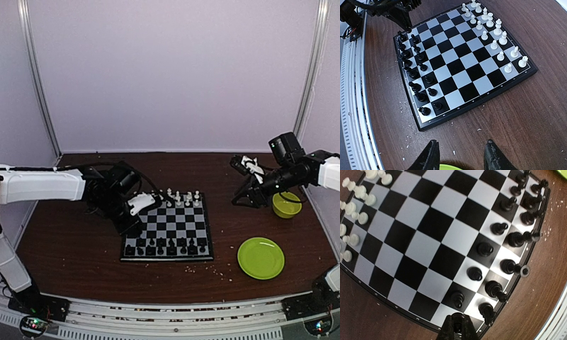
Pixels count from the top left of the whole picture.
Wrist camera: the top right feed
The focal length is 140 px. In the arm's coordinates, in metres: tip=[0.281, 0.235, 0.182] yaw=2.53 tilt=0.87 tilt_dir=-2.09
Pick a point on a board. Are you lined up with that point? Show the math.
Board: at (463, 70)
Where the gripper would land if lowered vertically: (471, 138)
Offset right in the image ≈ -0.010 m
Offset up in the image ≈ 0.140 m
Image right, in the arm's axes = (cos(yaw), sin(yaw)) = (cos(2.53), sin(2.53)) = (-0.819, 0.574)
Image up, in the arm's axes = (-sin(yaw), cos(yaw)) = (-0.574, -0.819)
Move = offset right * image right + offset up * image up = -0.010 * (-0.819, 0.574) + 0.140 * (-0.574, -0.819) = (-0.072, -0.120) m
New position = tip + move = (0.281, 0.235) + (-0.072, -0.120) = (0.209, 0.115) m
Distance to move = sqrt((-0.072)^2 + (-0.120)^2) = 0.140 m
Lined up (within 0.02 m)? 0.140 >= 0.02, so no
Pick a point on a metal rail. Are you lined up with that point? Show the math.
Metal rail: at (352, 98)
Where the gripper would land if lowered vertically: (471, 138)
Offset right in the image ≈ -0.347 m
Offset up in the image ≈ 0.084 m
Image right, in the arm's axes = (cos(yaw), sin(yaw)) = (cos(2.53), sin(2.53)) = (-0.819, 0.574)
Image up, in the arm's axes = (-sin(yaw), cos(yaw)) = (-0.574, -0.819)
Move = offset right * image right + offset up * image up = -0.347 * (-0.819, 0.574) + 0.084 * (-0.574, -0.819) = (0.236, -0.268) m
New position = tip + move = (0.281, 0.235) + (0.236, -0.268) = (0.517, -0.033) m
Distance to move = sqrt(0.236^2 + (-0.268)^2) = 0.357 m
Lined up (within 0.02 m)? 0.357 >= 0.02, so no
